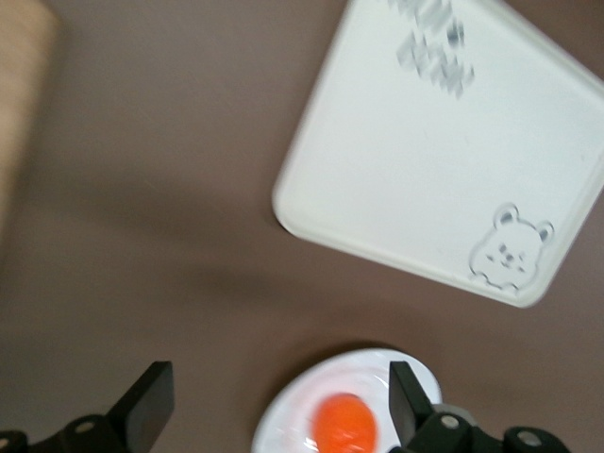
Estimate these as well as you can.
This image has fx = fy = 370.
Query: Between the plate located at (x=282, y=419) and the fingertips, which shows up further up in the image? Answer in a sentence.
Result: The fingertips are further up in the image.
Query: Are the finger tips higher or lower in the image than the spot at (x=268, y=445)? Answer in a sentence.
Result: In the image, the finger tips appear higher than the spot at (x=268, y=445).
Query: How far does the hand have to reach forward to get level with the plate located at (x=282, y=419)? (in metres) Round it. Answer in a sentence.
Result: I'd say 0.22 m.
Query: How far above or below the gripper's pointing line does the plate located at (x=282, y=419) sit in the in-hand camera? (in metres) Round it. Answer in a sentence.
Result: You need 0.16 m down.
